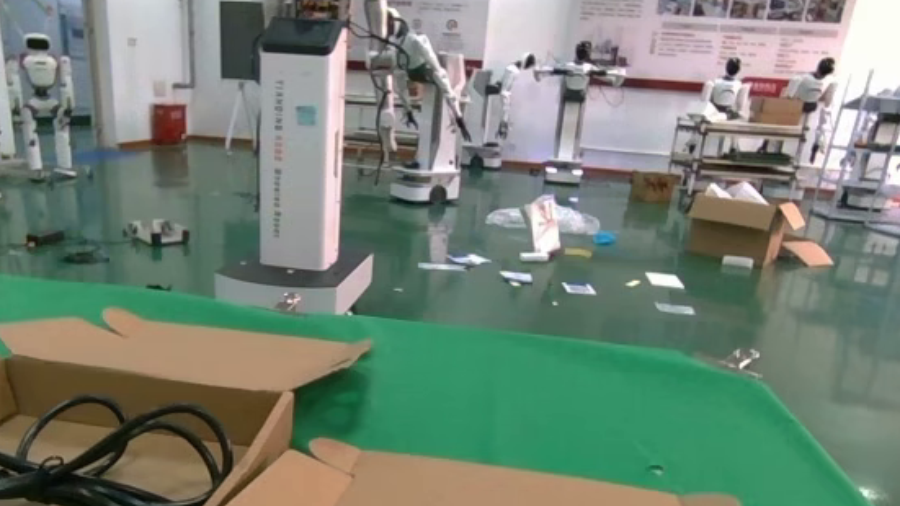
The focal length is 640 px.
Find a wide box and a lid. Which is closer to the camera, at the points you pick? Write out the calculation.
Wide box: pixel (729, 227), depth ~ 432.8 cm
Lid: pixel (185, 353), depth ~ 63.9 cm
Comparison: 63.9 < 432.8
Closer to the camera: lid
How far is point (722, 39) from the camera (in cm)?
615.9
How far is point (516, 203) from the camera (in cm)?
580.0
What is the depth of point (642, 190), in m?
6.23
